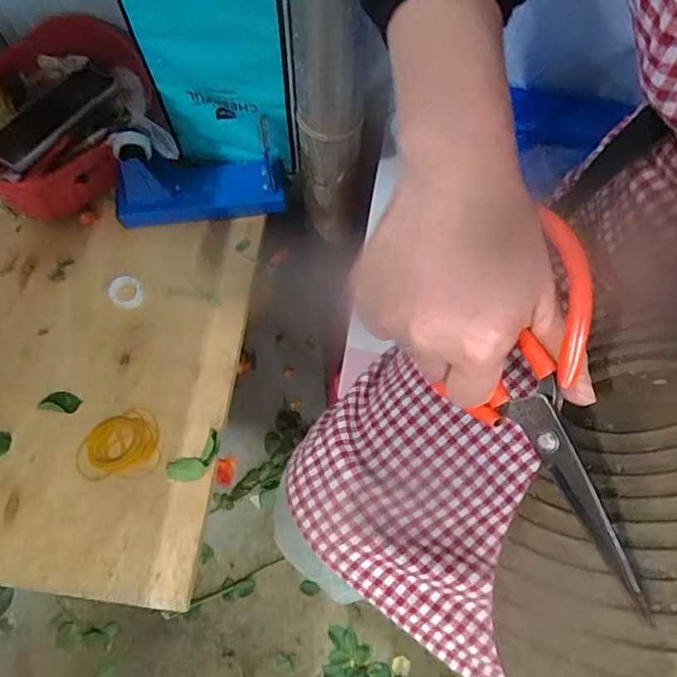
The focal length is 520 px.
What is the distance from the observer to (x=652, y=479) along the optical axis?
0.750ft

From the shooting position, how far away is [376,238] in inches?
9.23

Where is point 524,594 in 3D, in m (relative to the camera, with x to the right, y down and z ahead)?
(0.084, 0.116, 0.237)

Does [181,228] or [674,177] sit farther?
[181,228]

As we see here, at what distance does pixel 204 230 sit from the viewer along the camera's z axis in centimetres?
65.0

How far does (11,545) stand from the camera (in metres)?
0.531

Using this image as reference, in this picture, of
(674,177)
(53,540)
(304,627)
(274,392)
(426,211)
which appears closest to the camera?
(426,211)

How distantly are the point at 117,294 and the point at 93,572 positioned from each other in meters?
0.301

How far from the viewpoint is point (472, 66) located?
220mm

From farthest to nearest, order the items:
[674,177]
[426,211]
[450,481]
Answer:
1. [450,481]
2. [674,177]
3. [426,211]

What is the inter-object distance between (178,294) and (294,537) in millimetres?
338

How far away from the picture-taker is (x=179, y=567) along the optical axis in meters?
0.533

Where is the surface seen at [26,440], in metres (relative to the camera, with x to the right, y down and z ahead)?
(-0.338, 0.111, 0.564)

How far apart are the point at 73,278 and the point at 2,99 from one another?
207 millimetres

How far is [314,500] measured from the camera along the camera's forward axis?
0.395m

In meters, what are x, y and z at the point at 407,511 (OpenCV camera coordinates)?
(0.051, 0.126, 0.381)

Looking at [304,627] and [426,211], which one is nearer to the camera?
[426,211]

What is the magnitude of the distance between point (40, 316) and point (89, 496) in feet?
0.727

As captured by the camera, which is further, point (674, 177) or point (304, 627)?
point (304, 627)

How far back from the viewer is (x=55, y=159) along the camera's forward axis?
56.2 centimetres

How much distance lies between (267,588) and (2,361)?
50.4 cm

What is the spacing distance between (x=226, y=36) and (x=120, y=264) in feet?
0.930

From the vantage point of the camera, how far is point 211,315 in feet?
2.025
